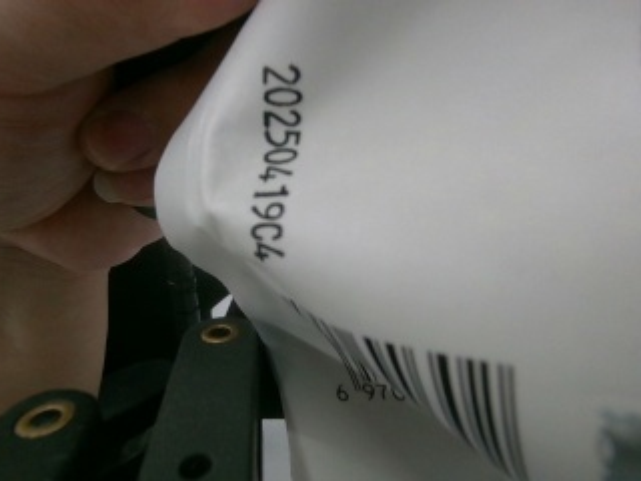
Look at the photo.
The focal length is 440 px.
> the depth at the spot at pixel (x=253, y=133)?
Close to 2.7 inches.
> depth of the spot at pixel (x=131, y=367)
The spot at pixel (x=131, y=367) sits about 13.7 inches away.
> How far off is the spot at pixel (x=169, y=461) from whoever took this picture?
The camera is 2.4 inches from the spot at pixel (x=169, y=461).
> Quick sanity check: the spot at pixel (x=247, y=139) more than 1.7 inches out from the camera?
yes
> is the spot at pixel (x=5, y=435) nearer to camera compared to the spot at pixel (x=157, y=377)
yes
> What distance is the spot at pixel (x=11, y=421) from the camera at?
2.7 inches.
